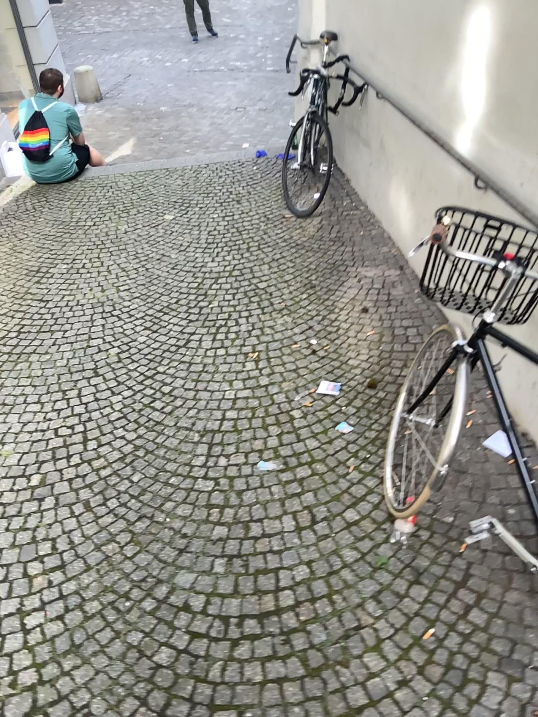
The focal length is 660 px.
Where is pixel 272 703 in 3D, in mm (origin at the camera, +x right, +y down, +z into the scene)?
(10, 950, 1812)

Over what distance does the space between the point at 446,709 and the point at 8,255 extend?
386 centimetres

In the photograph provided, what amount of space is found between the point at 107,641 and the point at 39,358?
5.69 feet

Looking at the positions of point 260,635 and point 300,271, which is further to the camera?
point 300,271

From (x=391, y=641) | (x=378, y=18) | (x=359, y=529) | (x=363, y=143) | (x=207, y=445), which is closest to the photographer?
(x=391, y=641)

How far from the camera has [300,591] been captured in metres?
2.09

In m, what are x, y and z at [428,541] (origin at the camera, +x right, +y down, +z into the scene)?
(0.53, 0.61, 2.19)

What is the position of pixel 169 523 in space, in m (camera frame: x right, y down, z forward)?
(-0.36, 0.60, 2.39)

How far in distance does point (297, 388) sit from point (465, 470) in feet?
2.83

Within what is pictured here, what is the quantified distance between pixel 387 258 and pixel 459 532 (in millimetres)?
2117

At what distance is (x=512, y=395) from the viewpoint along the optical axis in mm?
2531

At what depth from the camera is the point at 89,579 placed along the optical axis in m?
2.21

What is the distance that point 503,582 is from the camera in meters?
2.02

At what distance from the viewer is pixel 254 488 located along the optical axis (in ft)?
8.17

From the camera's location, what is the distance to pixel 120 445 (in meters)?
2.76

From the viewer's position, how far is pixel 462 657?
1.86 m

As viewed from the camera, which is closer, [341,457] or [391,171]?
[341,457]

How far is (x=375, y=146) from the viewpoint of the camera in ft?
13.9

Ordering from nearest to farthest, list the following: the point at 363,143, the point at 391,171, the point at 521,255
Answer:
the point at 521,255 → the point at 391,171 → the point at 363,143

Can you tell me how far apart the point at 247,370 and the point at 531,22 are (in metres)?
1.80

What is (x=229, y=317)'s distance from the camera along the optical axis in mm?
3568

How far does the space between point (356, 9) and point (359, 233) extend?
1.38 metres

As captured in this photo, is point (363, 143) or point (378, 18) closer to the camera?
point (378, 18)
